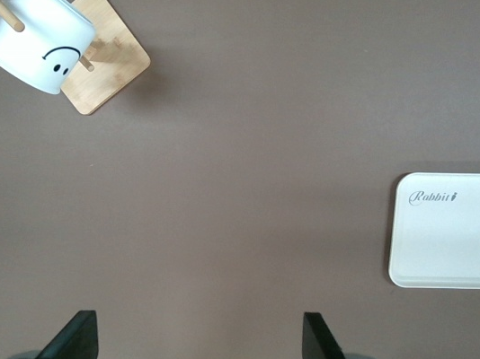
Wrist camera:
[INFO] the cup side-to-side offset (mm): left: 176
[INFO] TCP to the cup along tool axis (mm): 207
